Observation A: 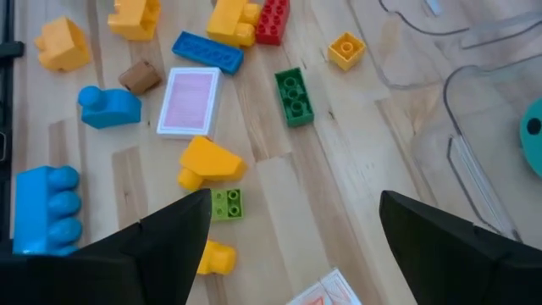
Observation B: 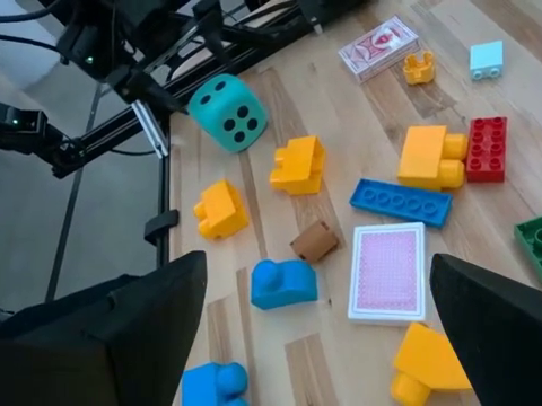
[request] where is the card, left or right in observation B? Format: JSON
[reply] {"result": "right"}
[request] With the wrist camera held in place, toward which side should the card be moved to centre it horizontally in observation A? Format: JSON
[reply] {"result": "right"}
